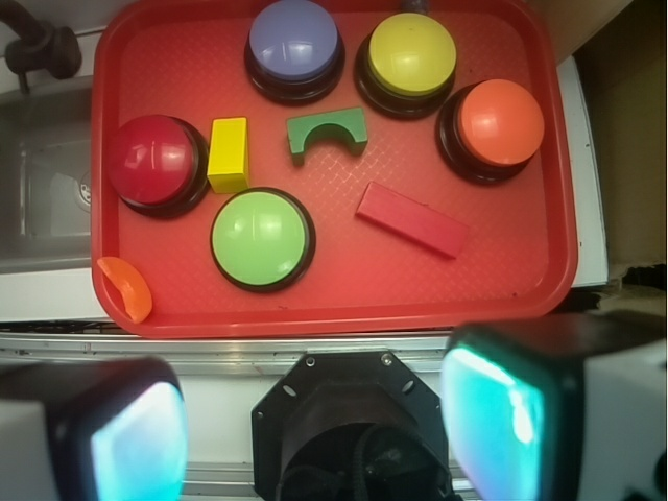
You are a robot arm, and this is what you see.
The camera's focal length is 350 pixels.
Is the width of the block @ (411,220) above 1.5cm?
yes

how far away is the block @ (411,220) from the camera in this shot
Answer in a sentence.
As far as I can tell, the block @ (411,220) is 27.6cm from the camera.

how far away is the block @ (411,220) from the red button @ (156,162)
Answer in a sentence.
The direct distance between the red button @ (156,162) and the block @ (411,220) works out to 20.6cm.

